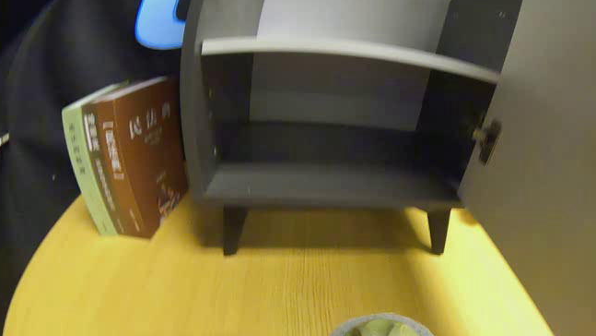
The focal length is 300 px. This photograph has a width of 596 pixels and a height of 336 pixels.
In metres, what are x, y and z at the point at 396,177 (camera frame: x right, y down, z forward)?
(0.138, 0.014, 0.400)

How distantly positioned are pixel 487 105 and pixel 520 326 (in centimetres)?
35.3

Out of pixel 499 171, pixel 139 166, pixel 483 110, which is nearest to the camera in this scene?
pixel 499 171

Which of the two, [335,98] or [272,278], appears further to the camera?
[335,98]

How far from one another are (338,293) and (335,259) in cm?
6.8

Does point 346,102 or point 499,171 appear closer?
point 499,171

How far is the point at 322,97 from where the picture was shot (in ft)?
1.947

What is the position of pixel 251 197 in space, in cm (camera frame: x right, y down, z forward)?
(-5.7, 3.8, 35.9)

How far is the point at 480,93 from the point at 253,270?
419 millimetres

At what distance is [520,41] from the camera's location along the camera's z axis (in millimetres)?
241

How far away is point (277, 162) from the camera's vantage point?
1.434ft

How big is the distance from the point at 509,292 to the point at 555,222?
0.797 feet

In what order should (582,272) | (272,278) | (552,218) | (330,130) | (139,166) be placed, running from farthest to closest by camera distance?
(330,130), (139,166), (272,278), (552,218), (582,272)

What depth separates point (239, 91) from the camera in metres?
0.517

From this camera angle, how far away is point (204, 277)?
1.267 feet

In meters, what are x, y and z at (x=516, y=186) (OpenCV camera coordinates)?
(0.219, 0.011, 0.240)

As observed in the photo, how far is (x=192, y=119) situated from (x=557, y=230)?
0.391m

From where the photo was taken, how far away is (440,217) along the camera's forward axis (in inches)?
15.66

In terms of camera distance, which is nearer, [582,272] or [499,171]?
[582,272]

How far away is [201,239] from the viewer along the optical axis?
1.526 feet

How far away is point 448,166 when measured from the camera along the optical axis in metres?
0.406

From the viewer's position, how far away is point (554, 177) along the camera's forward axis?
188 millimetres

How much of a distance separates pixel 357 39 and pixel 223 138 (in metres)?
0.352
